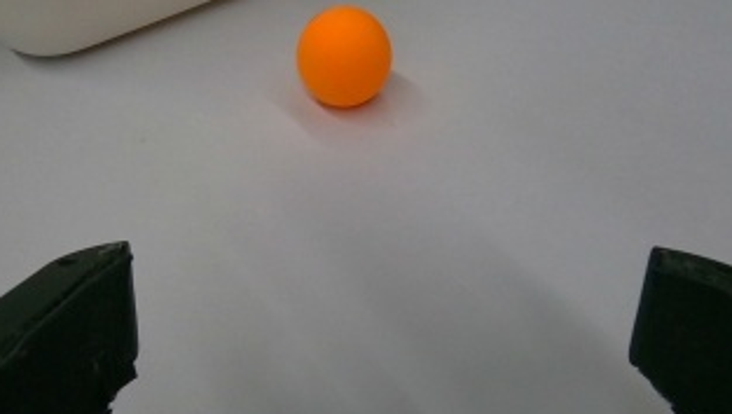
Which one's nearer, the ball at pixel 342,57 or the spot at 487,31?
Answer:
That would be the ball at pixel 342,57.
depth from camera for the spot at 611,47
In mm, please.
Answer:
About 260 mm.
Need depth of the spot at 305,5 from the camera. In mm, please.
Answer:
279 mm.
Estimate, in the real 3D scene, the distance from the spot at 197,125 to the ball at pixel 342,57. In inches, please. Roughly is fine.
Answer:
Close to 3 in.
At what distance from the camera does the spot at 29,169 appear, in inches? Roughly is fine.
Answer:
8 in, roughly.
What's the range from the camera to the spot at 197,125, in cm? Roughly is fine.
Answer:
21 cm or so.
